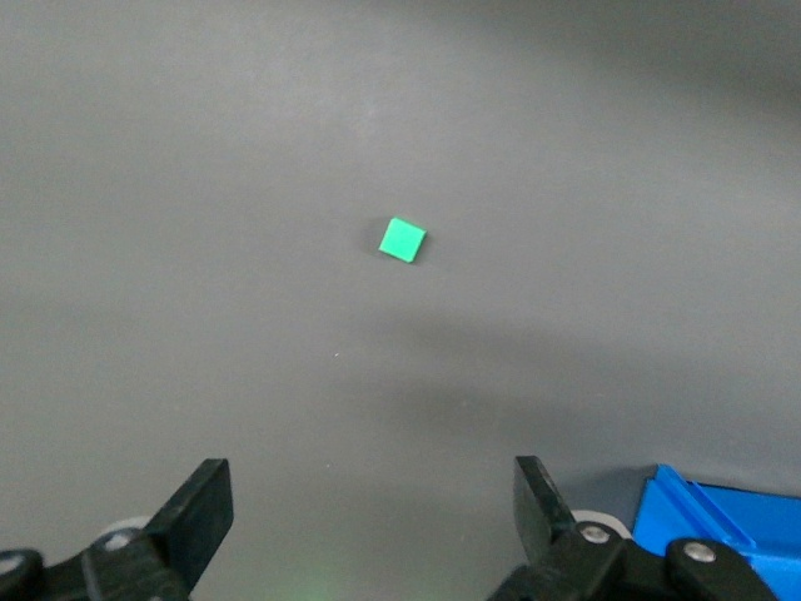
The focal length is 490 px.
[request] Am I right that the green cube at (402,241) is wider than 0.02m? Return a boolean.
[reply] True
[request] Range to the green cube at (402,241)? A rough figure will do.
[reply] Around 0.50m.
